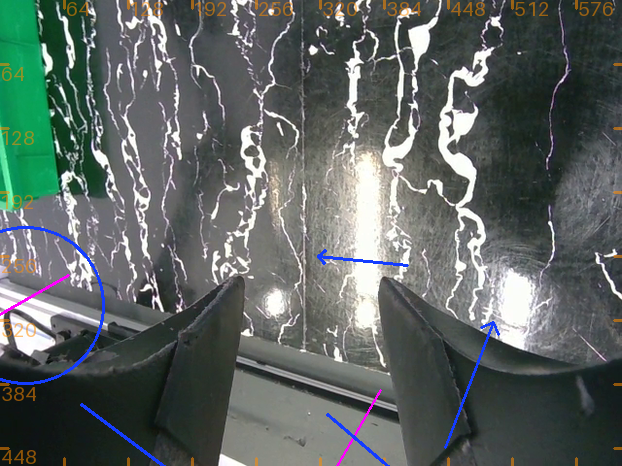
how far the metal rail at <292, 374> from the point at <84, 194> approximately 0.336 meters
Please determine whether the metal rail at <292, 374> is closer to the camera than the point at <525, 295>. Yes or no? no
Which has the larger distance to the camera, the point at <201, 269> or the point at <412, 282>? the point at <201, 269>
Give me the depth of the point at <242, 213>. approximately 0.352 meters
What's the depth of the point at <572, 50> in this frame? approximately 0.213 meters
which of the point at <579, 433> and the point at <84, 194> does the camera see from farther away the point at <84, 194>
